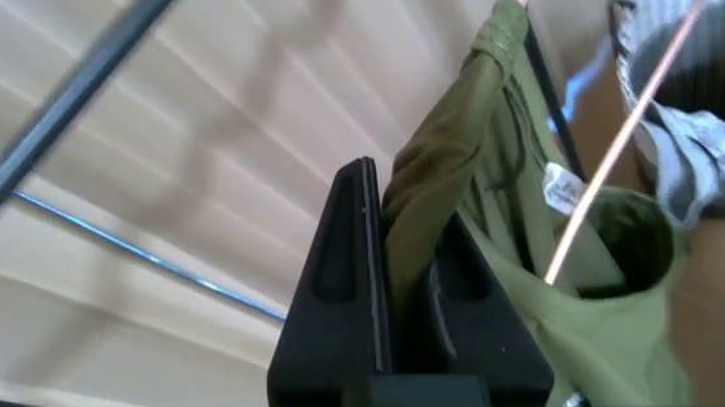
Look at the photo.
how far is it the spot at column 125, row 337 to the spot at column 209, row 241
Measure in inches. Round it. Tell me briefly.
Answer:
The spot at column 125, row 337 and the spot at column 209, row 241 are 7 in apart.
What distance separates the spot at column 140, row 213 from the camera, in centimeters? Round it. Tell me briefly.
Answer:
The distance from the camera to the spot at column 140, row 213 is 56 cm.
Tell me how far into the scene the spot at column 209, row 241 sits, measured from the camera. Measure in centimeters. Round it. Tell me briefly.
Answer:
The distance from the camera to the spot at column 209, row 241 is 64 cm.
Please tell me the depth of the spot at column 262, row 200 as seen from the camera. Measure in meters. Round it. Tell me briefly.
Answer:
Measured from the camera, the spot at column 262, row 200 is 0.68 m away.
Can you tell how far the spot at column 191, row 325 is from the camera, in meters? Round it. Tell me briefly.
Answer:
The camera is separated from the spot at column 191, row 325 by 0.66 m.
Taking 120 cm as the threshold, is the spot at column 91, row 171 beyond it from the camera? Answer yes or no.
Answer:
no
